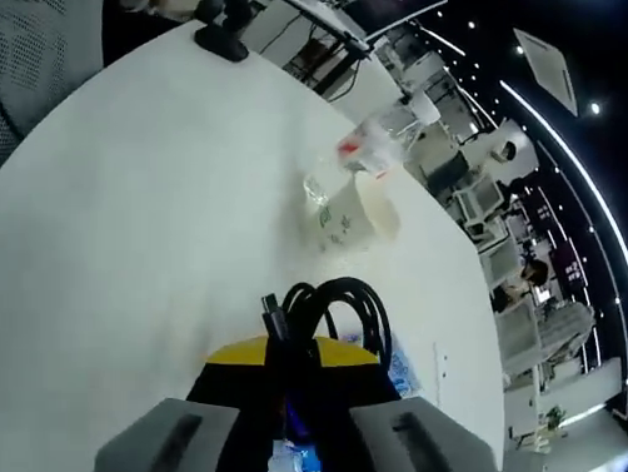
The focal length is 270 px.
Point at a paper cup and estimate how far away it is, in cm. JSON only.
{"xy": [358, 217], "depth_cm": 22.2}
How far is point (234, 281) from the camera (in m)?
0.204
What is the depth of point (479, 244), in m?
2.469
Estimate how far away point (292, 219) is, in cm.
28.0
